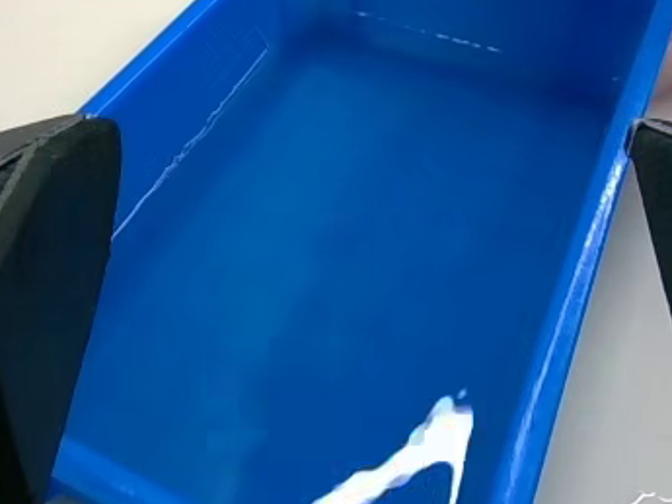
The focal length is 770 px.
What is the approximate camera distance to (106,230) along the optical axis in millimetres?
91

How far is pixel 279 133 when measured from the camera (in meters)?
0.326

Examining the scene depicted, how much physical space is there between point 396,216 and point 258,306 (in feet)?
0.215

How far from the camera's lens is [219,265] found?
282 millimetres

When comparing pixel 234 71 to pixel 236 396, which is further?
pixel 234 71

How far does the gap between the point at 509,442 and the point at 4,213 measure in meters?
0.148

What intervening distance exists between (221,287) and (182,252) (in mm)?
24

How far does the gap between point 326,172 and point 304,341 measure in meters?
0.081

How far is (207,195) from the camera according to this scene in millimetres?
304

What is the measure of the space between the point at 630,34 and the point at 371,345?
0.184 meters

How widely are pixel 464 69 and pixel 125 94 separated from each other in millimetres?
165

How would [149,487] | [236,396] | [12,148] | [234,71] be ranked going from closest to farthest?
[12,148]
[149,487]
[236,396]
[234,71]

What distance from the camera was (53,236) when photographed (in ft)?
0.230

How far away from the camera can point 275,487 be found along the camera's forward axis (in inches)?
8.91

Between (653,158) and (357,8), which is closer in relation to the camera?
(653,158)

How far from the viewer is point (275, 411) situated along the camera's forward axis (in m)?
0.241

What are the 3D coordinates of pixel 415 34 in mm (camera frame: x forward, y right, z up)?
(360, 39, 107)

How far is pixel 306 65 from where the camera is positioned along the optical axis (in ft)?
1.175

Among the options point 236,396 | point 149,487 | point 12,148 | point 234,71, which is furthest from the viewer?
point 234,71

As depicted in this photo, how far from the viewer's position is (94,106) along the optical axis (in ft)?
0.893

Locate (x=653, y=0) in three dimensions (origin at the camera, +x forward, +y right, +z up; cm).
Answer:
(30.8, 13.5, 10.6)

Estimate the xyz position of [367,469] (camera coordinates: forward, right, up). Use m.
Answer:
(0.228, 0.009, -0.064)
